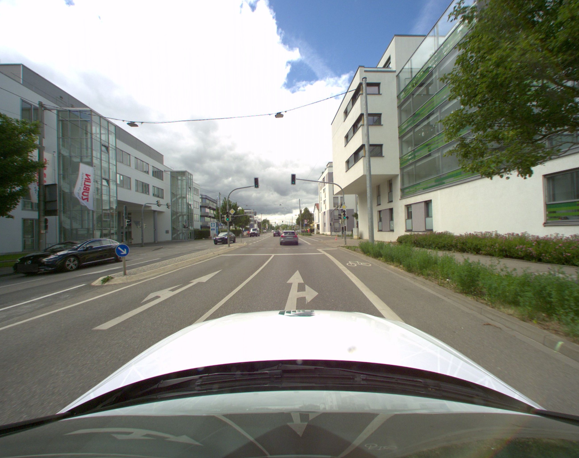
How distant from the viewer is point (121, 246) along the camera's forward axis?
23.7 ft

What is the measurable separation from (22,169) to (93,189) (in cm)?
1001

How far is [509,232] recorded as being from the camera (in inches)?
405

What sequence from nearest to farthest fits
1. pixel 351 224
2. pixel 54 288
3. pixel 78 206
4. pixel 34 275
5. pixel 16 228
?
1. pixel 54 288
2. pixel 34 275
3. pixel 16 228
4. pixel 78 206
5. pixel 351 224

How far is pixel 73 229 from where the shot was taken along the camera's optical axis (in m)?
22.8

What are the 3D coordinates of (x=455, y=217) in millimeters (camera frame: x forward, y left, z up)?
(13559, -10553, 698)

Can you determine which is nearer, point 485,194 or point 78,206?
point 485,194

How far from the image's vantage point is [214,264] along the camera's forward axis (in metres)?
10.2

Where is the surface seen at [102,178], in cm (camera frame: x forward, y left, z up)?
(2382, 2011, 535)

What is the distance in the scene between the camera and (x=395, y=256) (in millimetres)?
7984

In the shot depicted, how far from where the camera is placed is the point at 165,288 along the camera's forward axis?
238 inches

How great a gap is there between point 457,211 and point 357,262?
28.0ft

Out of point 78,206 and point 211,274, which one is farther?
point 78,206

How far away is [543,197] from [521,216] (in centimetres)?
114

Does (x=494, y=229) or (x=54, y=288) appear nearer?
(x=54, y=288)

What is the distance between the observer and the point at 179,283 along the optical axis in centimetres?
653

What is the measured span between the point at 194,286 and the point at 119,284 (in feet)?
8.46

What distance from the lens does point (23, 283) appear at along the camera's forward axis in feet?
27.2

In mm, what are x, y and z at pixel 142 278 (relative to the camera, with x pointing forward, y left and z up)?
(7174, 4759, -1597)

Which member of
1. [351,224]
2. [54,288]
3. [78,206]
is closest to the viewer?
[54,288]

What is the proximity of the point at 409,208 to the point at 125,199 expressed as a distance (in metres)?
38.5

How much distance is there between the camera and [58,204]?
13741 millimetres

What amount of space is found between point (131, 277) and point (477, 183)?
1681 cm
